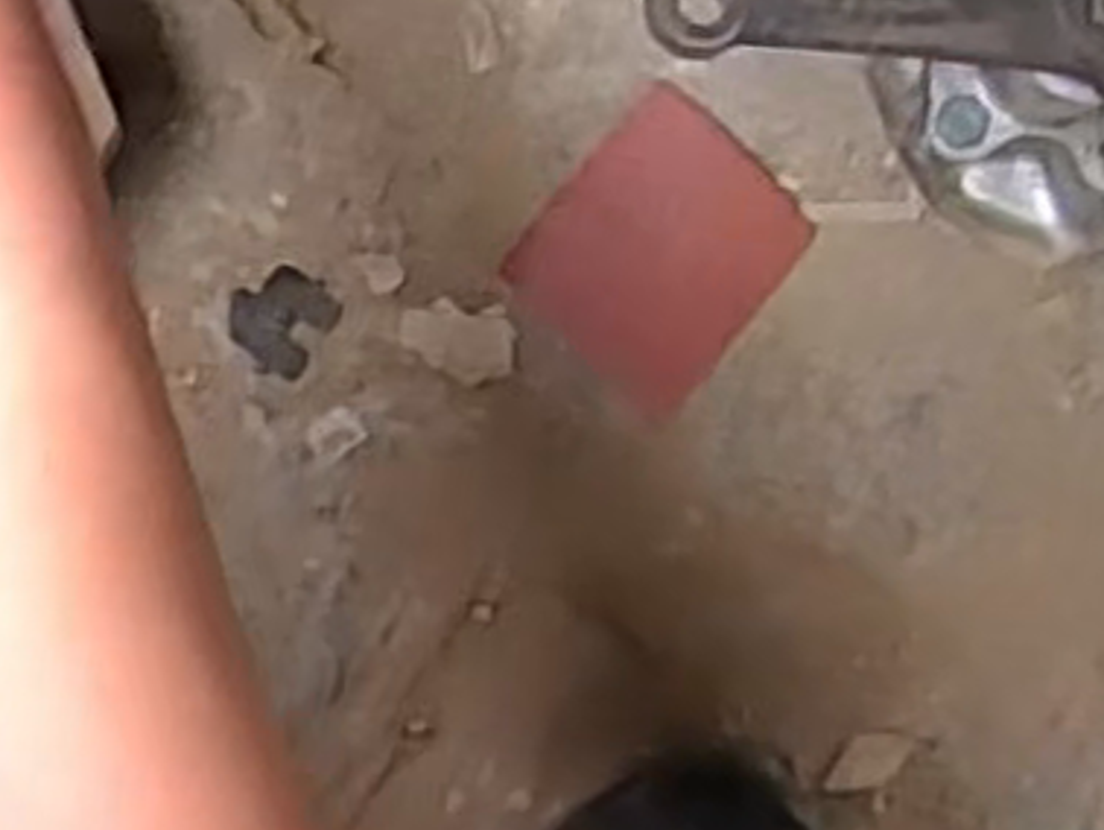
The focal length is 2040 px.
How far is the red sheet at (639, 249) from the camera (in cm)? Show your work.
Edges: (747, 147), (571, 356)
Actual span ≈ 10.7 cm
Apparent span = √((747 − 571)² + (356 − 147)²) = 273 px
Depth = focal length × actual span / apparent span = 2040 × 10.7 / 273 = 80.0 cm
